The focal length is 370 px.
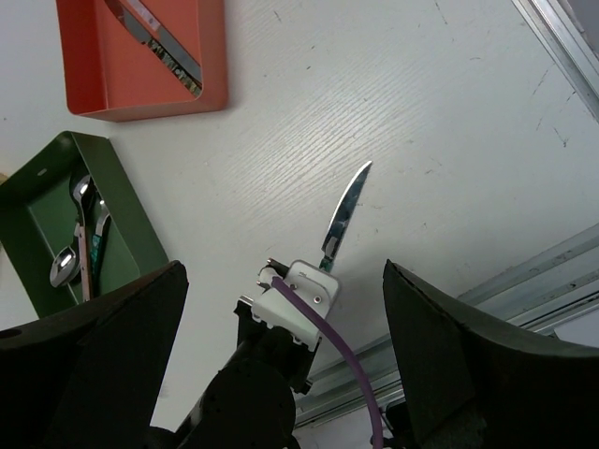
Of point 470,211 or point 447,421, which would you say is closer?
point 447,421

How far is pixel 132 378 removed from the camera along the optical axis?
10.2cm

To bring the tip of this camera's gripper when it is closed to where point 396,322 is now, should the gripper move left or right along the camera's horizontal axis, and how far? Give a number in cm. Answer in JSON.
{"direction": "right", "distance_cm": 4.0}

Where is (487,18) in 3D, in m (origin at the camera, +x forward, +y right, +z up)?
(0.351, 0.182, 0.206)

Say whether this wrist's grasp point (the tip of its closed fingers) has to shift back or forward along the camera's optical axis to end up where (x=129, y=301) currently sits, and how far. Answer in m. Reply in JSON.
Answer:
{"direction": "back", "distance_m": 0.049}

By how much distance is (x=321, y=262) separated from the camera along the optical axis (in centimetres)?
42.6

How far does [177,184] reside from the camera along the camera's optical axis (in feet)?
1.533

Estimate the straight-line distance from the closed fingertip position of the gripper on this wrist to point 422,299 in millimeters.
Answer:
62

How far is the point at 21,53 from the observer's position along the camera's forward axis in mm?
512

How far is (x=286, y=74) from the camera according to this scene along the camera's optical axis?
41.1 centimetres

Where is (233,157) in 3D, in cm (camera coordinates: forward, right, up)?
(44.2, -8.0, 8.7)

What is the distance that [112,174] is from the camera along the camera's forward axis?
464 millimetres

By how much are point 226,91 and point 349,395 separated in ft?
1.291

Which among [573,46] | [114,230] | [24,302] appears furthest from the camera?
[24,302]

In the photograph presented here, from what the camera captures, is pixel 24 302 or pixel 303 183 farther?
pixel 24 302

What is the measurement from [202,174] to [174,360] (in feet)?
0.845

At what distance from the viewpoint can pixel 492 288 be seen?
382 millimetres

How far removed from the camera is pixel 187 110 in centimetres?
43.4

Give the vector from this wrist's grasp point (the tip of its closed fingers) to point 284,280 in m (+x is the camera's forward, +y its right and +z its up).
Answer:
(0.120, -0.005, -0.020)

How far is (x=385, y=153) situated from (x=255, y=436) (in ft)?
0.975

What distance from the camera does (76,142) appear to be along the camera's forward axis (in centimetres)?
43.1

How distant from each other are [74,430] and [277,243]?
363mm

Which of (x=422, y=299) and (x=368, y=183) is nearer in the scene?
(x=422, y=299)

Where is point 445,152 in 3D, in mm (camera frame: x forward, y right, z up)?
(376, 149, 80)

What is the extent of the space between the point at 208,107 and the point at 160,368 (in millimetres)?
357

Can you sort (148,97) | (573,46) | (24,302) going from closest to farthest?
(573,46), (148,97), (24,302)

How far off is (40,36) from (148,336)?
22.79 inches
